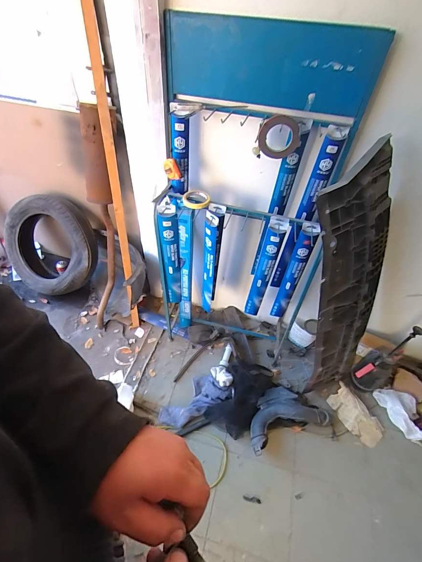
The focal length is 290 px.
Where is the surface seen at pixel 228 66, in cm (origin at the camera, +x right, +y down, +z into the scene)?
(5.1, -63.4, 83.9)

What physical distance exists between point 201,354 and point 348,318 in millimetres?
754

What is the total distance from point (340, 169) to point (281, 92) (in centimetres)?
30.9

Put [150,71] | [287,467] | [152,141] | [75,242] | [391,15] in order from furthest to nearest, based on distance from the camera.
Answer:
1. [75,242]
2. [287,467]
3. [152,141]
4. [150,71]
5. [391,15]

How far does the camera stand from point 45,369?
0.931ft

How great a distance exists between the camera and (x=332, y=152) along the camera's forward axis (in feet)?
2.937

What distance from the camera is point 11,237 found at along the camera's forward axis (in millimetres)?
1633

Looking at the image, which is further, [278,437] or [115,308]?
[115,308]

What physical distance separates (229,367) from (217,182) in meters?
0.900

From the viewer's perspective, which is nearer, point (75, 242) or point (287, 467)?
point (287, 467)

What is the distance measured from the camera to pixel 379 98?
0.814 m

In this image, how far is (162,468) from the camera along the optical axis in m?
0.264

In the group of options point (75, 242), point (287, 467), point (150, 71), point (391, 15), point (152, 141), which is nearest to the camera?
point (391, 15)

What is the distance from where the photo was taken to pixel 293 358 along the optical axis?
1.572 metres

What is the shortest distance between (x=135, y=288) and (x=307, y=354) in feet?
3.241

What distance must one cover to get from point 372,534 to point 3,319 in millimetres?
1483

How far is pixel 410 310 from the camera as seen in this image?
134.4cm

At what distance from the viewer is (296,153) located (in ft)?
3.019

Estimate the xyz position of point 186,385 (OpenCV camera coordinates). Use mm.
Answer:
(-126, 525, 1435)

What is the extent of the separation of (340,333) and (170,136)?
100.8cm

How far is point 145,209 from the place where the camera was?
133.8 centimetres

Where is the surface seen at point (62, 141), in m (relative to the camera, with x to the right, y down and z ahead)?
(-0.702, -0.659, 1.322)

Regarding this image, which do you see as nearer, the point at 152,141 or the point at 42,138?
the point at 152,141
